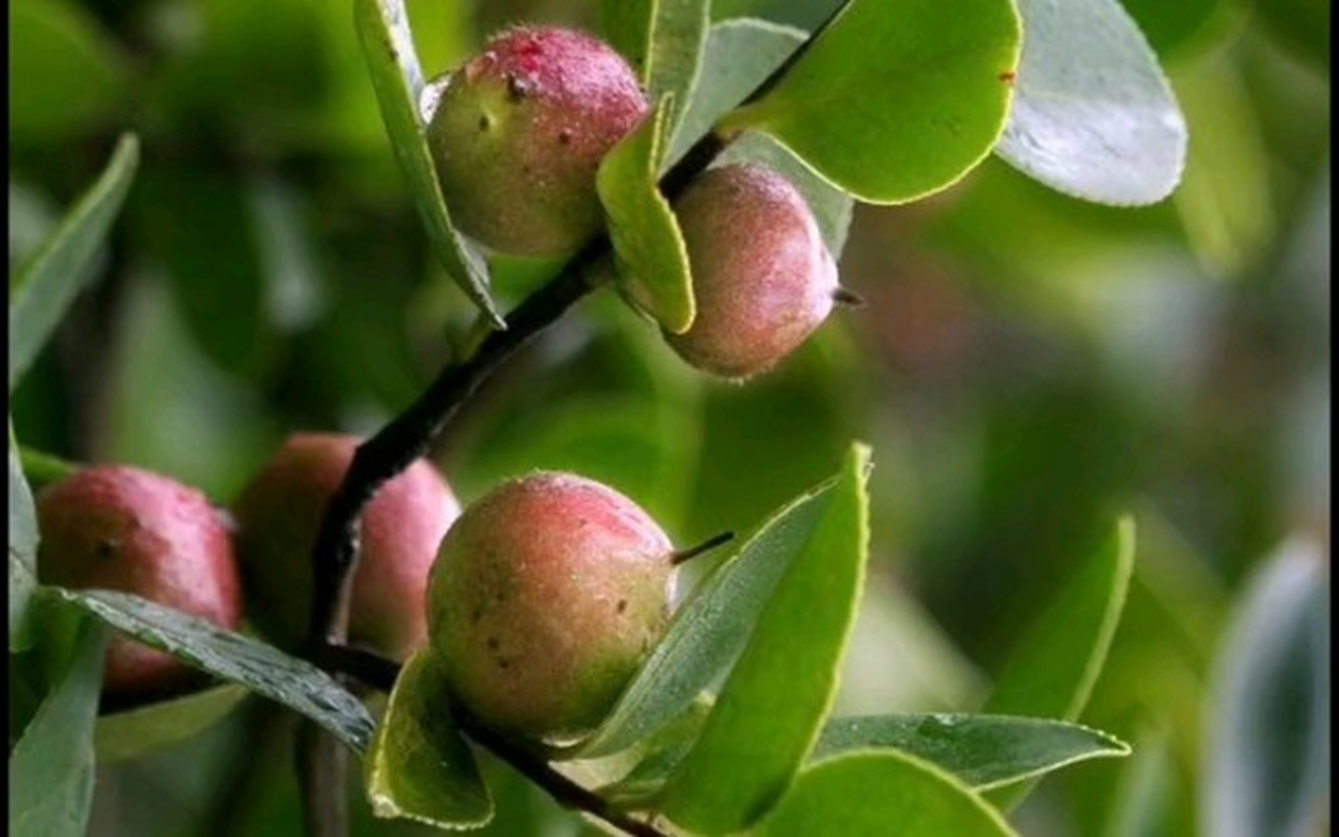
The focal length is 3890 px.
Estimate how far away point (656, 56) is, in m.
0.29
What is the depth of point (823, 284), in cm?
28.5
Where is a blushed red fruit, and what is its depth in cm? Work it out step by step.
Pixel: (548, 602)
Endpoints: (494, 726), (600, 484)
Size in the image = sqrt((600 - 494)^2 + (726 - 484)^2) = 264 px
Real size: about 1.9 cm
Distance from the camera = focal length * real size / size in the image = 3890 * 1.9 / 264 = 28.0 cm
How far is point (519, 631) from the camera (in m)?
0.28
